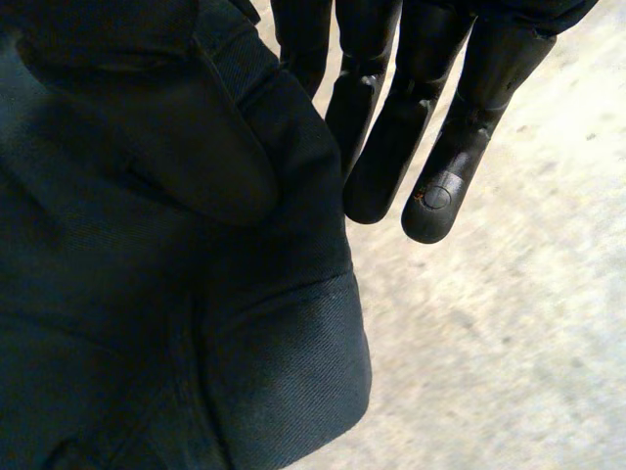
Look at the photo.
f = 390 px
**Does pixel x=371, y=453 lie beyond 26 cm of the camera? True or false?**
True

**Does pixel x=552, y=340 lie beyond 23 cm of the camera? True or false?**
True

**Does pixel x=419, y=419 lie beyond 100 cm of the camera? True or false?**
False

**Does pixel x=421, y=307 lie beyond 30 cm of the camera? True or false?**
True

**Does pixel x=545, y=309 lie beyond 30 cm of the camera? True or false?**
True

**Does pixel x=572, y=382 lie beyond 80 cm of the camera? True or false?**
False

